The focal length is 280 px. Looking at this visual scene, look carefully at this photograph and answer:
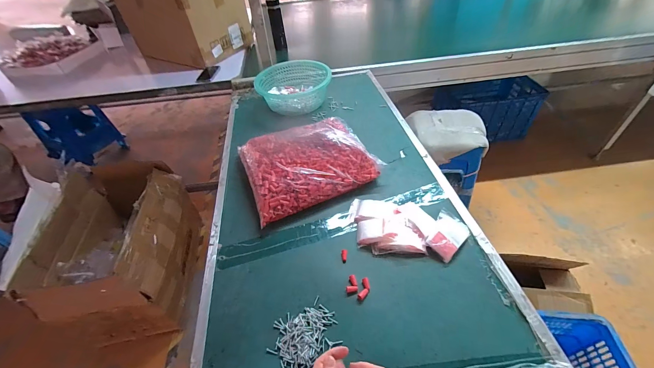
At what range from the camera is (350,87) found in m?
1.138

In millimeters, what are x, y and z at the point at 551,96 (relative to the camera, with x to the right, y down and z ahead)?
(1700, -663, 2138)

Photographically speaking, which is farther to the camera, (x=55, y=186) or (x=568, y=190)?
(x=568, y=190)

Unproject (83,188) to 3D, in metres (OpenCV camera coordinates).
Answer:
(-1.136, 0.022, 1.317)

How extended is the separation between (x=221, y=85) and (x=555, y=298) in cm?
163.1

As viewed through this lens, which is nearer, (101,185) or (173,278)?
(173,278)

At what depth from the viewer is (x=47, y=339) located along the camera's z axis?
1.107 m

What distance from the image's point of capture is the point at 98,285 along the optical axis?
0.938 meters

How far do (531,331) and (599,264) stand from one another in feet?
4.039

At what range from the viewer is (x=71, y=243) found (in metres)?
1.183

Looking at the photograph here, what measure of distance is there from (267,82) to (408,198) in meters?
0.716

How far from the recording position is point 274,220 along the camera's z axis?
0.668 metres

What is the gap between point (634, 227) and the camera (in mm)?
1469

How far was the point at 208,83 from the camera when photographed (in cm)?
129.8

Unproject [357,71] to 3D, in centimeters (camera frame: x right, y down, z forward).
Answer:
(13.5, -49.6, 124.6)

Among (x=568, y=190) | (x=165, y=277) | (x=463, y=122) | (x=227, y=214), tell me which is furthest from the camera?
(x=568, y=190)

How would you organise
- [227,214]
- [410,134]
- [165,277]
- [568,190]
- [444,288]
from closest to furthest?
1. [444,288]
2. [227,214]
3. [410,134]
4. [165,277]
5. [568,190]

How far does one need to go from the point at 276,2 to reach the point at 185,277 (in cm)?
138.4

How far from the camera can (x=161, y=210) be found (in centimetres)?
121.4

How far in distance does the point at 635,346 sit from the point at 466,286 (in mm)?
1240

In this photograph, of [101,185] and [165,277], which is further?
[101,185]

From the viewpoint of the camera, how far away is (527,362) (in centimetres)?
44.6

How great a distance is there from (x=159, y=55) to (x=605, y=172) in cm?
265.4
